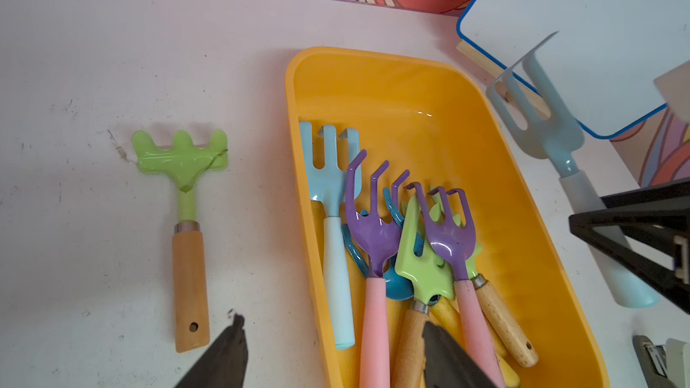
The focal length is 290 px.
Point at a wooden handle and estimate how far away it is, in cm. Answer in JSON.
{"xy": [187, 242], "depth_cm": 22.3}
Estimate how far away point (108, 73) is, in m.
0.28
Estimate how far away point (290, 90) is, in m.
0.25
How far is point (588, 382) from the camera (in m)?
0.24
